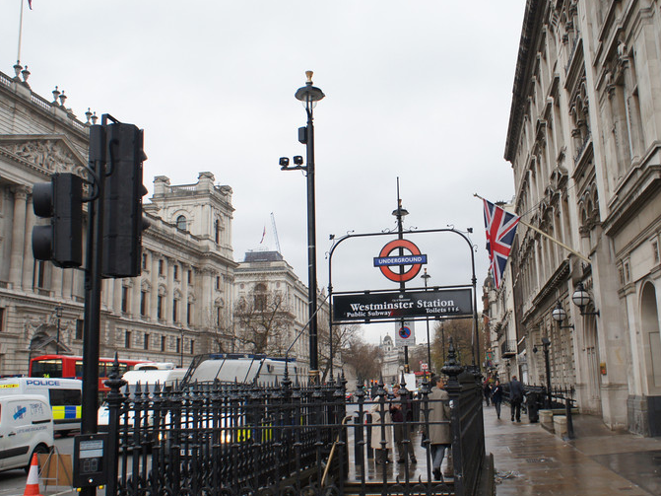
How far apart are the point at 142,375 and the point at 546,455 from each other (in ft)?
66.7

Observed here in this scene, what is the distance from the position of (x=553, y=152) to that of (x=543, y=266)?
7.12 m

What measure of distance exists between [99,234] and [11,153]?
53.8 metres

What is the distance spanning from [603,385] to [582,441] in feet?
11.9

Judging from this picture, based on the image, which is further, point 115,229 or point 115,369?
point 115,369

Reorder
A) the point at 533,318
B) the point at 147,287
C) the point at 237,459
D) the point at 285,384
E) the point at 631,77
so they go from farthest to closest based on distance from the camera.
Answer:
the point at 147,287, the point at 533,318, the point at 631,77, the point at 285,384, the point at 237,459

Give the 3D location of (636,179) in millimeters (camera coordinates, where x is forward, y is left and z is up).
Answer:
(15495, -7731, 1718)

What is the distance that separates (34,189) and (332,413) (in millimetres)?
5428

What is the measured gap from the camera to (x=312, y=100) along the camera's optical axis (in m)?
13.3

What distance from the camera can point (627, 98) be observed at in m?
16.7

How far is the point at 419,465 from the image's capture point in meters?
12.3

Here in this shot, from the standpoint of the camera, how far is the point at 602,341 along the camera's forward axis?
1993 centimetres

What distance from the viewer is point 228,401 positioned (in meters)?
6.41

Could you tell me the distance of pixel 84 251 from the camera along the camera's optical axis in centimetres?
528

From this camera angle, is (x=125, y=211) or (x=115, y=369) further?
(x=115, y=369)

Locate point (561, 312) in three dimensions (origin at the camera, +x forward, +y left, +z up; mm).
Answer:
(22274, -8315, -2302)

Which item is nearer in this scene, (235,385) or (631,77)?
(235,385)

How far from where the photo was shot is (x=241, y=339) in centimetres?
7358

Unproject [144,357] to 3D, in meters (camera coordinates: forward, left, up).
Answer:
(75.37, 21.03, -12.49)

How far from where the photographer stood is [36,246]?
16.8ft

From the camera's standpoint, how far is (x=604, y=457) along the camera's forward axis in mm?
13214

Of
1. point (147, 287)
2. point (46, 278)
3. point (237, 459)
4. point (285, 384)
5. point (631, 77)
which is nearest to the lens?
point (237, 459)

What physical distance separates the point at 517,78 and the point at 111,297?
49101 mm
